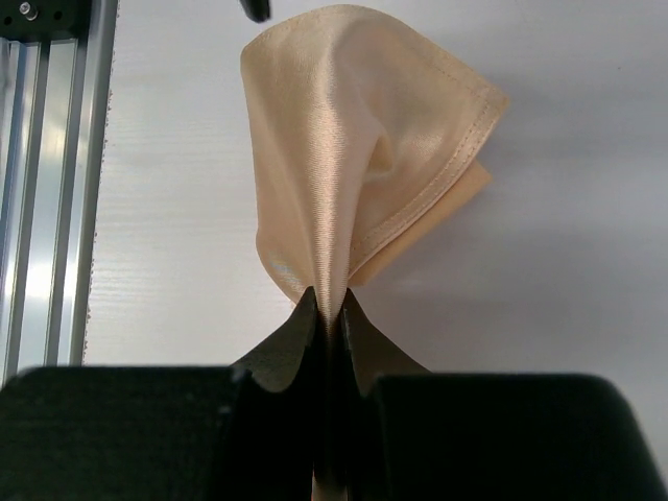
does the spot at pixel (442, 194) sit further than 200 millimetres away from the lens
No.
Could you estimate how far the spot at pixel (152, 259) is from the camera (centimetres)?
I'd say 24.7 centimetres.
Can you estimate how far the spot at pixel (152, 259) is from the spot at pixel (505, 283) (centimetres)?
Just about 20.1 centimetres.
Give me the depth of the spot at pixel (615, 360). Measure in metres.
The camera is 0.190 metres from the spot at pixel (615, 360).
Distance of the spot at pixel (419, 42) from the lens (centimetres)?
Looks like 15.3 centimetres.
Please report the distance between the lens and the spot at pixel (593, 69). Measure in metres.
The spot at pixel (593, 69) sits about 0.204 metres away.
